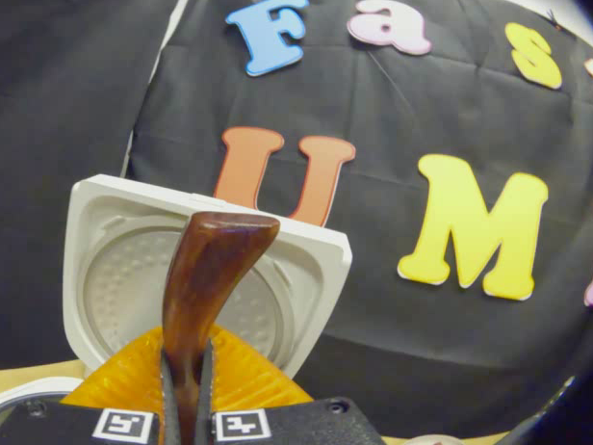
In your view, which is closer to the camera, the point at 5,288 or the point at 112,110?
the point at 5,288

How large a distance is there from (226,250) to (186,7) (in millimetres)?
1189

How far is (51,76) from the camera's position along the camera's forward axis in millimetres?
511

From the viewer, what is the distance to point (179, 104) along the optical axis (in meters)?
0.78

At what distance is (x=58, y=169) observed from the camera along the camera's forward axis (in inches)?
23.24

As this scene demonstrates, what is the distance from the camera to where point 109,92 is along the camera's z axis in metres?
0.67

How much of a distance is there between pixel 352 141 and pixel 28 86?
2.660ft

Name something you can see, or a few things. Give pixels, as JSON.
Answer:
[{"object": "raised lid", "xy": [104, 237]}]

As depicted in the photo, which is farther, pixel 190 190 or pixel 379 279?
pixel 190 190

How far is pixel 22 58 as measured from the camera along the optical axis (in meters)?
0.42

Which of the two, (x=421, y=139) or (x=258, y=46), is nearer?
(x=421, y=139)

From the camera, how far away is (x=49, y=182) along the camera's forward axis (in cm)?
57.6

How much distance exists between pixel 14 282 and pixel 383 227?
90.6 centimetres

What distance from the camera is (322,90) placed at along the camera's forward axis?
72.7cm

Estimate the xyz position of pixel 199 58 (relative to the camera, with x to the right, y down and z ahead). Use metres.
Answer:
(-0.255, -0.573, 0.794)

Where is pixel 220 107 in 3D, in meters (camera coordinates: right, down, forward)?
(-0.188, -0.354, 0.769)

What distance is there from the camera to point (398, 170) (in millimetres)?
665

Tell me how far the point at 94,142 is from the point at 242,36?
23.03 inches
